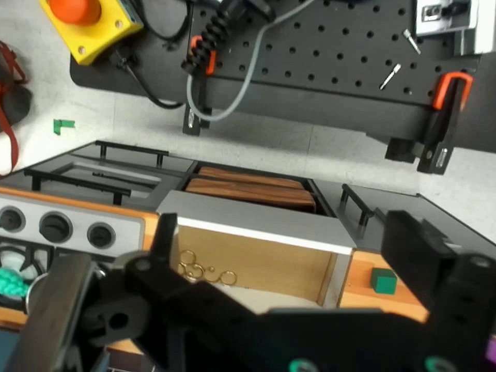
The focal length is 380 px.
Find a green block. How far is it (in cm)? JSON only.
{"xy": [384, 278], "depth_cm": 61.6}
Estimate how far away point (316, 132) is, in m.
1.137
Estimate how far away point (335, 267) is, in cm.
71.1
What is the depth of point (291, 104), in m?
0.447
